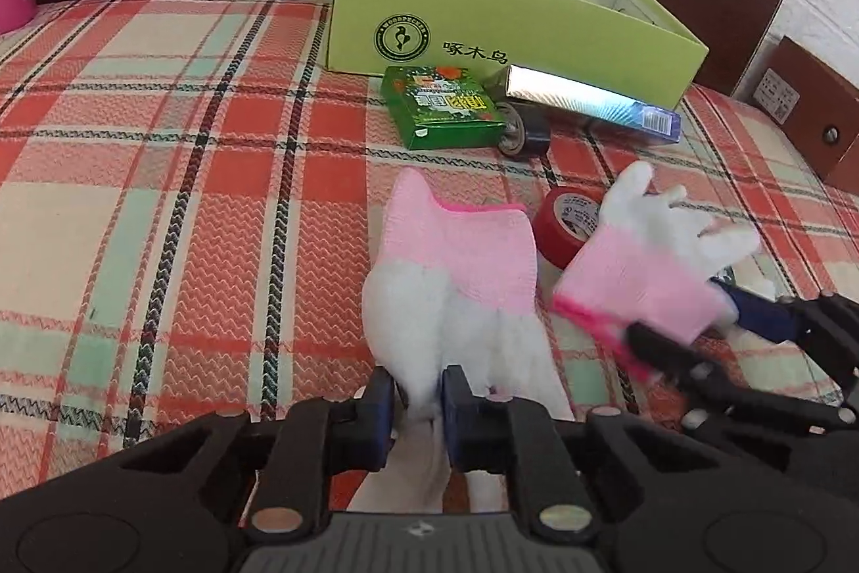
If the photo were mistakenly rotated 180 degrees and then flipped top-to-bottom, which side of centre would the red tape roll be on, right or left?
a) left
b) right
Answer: a
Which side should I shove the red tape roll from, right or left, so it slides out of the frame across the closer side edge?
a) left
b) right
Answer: a
